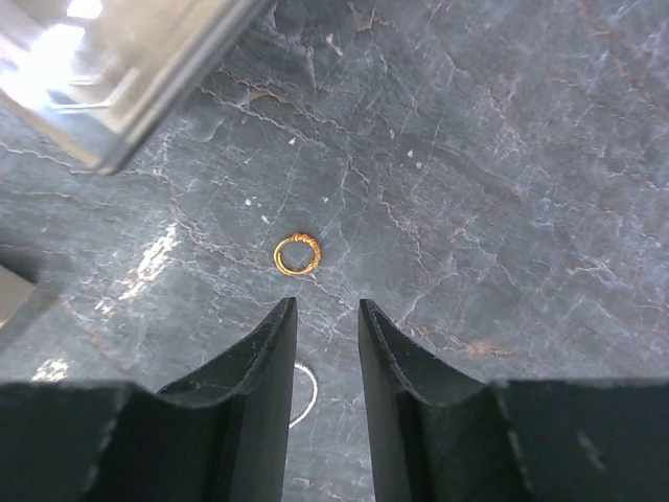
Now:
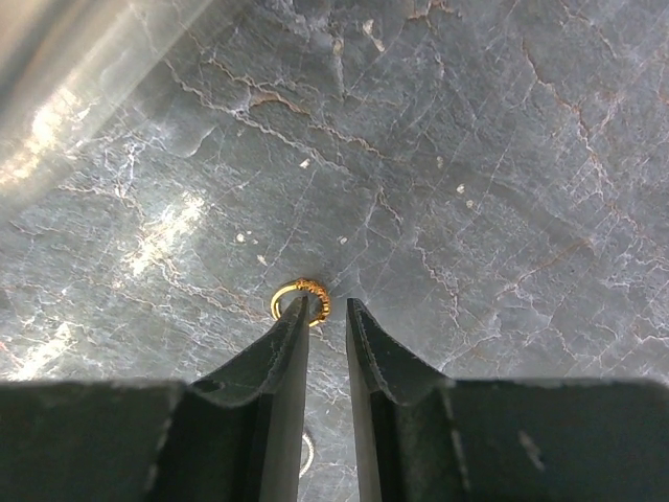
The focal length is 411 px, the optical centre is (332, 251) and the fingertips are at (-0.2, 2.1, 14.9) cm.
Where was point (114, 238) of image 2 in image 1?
[153, 208]
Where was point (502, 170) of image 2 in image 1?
[439, 137]
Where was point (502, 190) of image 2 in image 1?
[441, 153]
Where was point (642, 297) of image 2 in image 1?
[565, 234]
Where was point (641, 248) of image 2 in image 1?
[556, 193]
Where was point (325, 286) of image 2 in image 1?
[315, 238]
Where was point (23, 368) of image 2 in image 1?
[82, 323]
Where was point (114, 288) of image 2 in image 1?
[153, 249]
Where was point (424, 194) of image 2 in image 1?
[383, 159]
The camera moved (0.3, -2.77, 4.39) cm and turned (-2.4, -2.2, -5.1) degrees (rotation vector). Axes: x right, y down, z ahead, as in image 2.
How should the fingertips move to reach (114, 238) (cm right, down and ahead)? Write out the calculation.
Match in image 1: (153, 208)
Lens distortion: small
Without the rotation = (153, 208) rotated by (2.4, 2.2, 5.1) degrees = (176, 176)
Shift in x = 176 − 114 = 62 px
Pixels from centre = 176 − 332 = -156 px
Depth = (focal length × move right − pixels from centre × move ahead) ÷ shift = (411 × 0.3 − (-156) × 4.39) ÷ 62 = (123.3 − (-684.84)) ÷ 62 = 808.14 ÷ 62 = 13.0 cm
Right of the camera = (x − centre x) × depth ÷ focal length = (114 − 332) × 13.0 ÷ 411 = -6.9 cm
Down from the camera = (y − centre y) × depth ÷ focal length = (238 − 251) × 13.0 ÷ 411 = -0.4 cm
From the fingertips = (right, down, depth) − fingertips = (-6.9, -0.4, 13.0) − (-0.2, 2.1, 14.9) = (-6.7, -2.5, -1.9) cm
Is that point where the fingertips would close? no
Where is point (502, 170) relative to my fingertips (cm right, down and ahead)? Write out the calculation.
Match in image 1: (439, 137)
Lens distortion: small
Without the rotation = (439, 137) rotated by (2.4, 2.2, 5.1) degrees = (468, 128)
Shift in y = 128 − 170 = -42 px
Pixels from centre = 128 − 251 = -123 px
Depth = (focal length × move down − pixels from centre × move ahead) ÷ shift = (411 × (-2.77) − (-123) × 4.39) ÷ (-42) = (-1138.47 − (-539.97)) ÷ (-42) = -598.5 ÷ (-42) = 14.2 cm
Right of the camera = (x − centre x) × depth ÷ focal length = (502 − 332) × 14.2 ÷ 411 = 5.9 cm
Down from the camera = (y − centre y) × depth ÷ focal length = (170 − 251) × 14.2 ÷ 411 = -2.8 cm
From the fingertips = (right, down, depth) − fingertips = (5.9, -2.8, 14.2) − (-0.2, 2.1, 14.9) = (6.1, -4.9, -0.7) cm
Is that point where the fingertips would close? no
